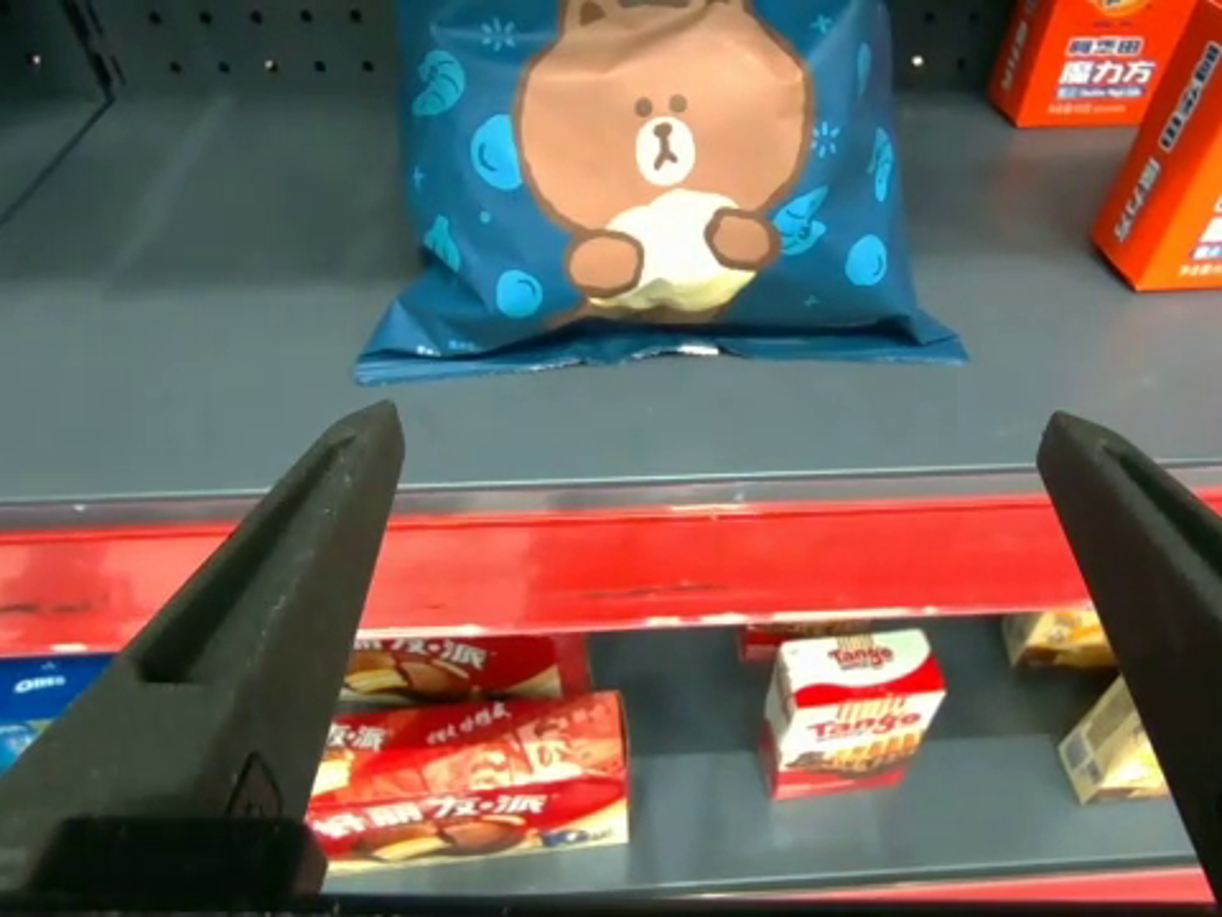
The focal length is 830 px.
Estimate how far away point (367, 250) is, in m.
0.341
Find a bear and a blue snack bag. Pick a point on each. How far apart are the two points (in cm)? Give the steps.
Bear: at (663, 105), depth ≈ 24.0 cm
Blue snack bag: at (658, 194), depth ≈ 24.8 cm
Difference in the image plane ≈ 2.3 cm
Depth difference = 24.8 - 24.0 = 0.8 cm
Distance = sqrt(difference in the image plane^2 + depth difference^2) = sqrt(2.3^2 + 0.8^2) = 2.4 cm
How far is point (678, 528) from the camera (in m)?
0.253
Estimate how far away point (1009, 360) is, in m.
0.300
